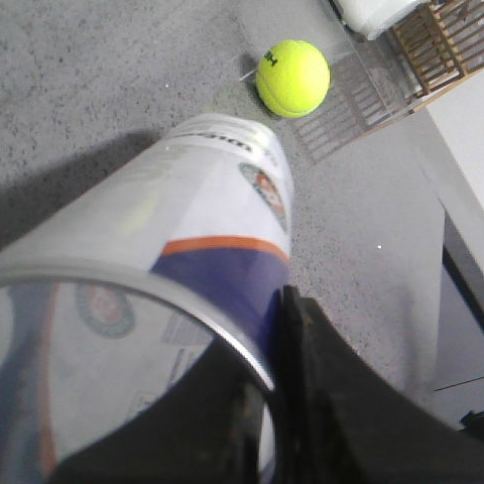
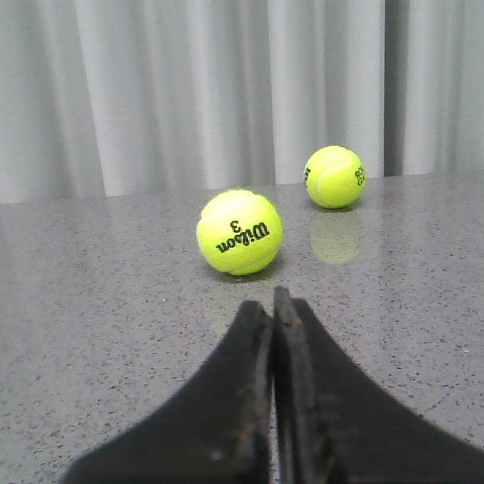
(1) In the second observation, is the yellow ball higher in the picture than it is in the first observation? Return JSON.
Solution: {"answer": "no"}
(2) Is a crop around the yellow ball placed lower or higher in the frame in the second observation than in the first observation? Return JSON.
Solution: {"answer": "lower"}
